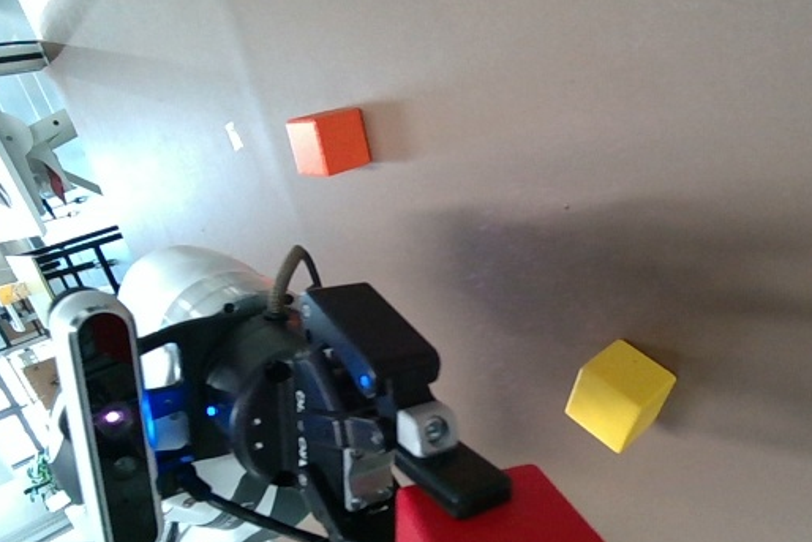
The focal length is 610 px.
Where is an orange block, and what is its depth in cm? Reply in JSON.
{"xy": [329, 139], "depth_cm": 53.6}
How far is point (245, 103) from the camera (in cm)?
69.5
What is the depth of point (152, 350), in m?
0.296
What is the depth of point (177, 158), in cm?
91.0
